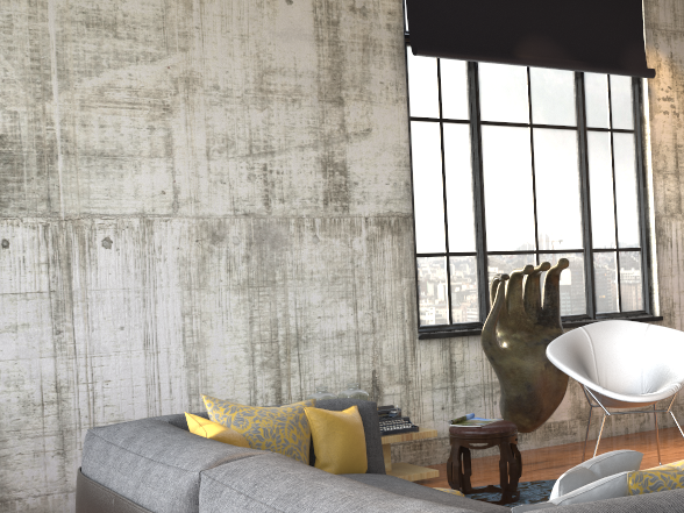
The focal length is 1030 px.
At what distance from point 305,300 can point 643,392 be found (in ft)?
7.88

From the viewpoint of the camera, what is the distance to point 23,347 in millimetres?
6294

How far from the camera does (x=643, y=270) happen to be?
8.89 m

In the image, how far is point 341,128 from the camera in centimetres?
740

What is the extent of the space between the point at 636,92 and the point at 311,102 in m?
3.27

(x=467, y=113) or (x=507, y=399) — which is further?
(x=467, y=113)

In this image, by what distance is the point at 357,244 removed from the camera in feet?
24.3

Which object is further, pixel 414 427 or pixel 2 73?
pixel 414 427

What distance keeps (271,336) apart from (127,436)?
3.16 meters

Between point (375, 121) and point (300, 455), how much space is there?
152 inches

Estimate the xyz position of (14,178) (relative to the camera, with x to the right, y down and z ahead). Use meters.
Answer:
(-1.95, -0.46, 6.32)

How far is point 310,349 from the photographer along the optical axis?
719cm

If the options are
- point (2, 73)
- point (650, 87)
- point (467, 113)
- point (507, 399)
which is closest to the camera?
point (2, 73)

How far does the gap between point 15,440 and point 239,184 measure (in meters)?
2.14

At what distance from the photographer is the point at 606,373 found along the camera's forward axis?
273 inches

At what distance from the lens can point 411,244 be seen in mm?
7634

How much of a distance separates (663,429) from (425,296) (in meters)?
2.61

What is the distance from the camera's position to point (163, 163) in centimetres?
676

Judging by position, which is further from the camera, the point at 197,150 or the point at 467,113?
the point at 467,113

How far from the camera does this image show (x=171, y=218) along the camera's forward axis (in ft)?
22.2

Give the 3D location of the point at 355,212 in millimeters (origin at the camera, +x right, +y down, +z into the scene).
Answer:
(99, -317, 7423)

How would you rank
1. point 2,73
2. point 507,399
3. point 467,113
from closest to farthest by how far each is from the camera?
point 2,73
point 507,399
point 467,113

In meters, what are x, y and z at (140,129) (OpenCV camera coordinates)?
(-1.28, -0.81, 6.70)
